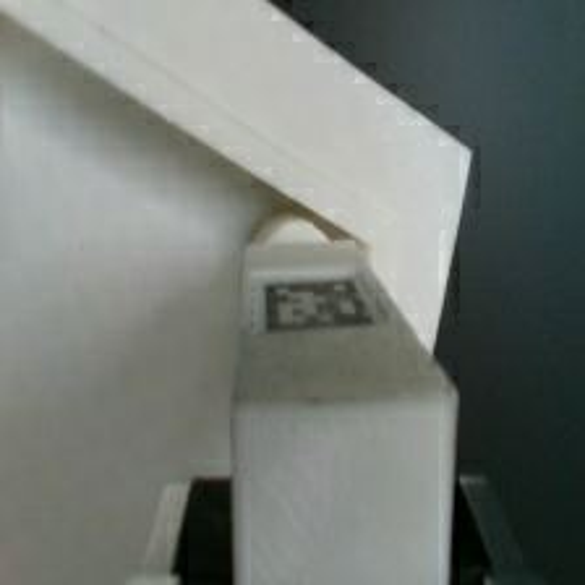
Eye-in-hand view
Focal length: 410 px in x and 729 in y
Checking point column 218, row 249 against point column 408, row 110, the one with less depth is point column 408, row 110.
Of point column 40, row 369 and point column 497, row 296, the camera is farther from point column 497, row 296.
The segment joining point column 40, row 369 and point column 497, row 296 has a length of 17.1 cm.
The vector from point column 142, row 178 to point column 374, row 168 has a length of 7.7 cm.
